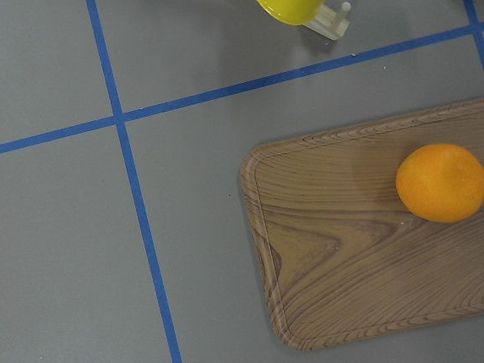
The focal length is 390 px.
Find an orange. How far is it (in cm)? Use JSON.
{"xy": [439, 184], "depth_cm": 34.7}
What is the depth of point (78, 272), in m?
0.426
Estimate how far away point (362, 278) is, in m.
0.402
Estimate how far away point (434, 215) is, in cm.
35.5
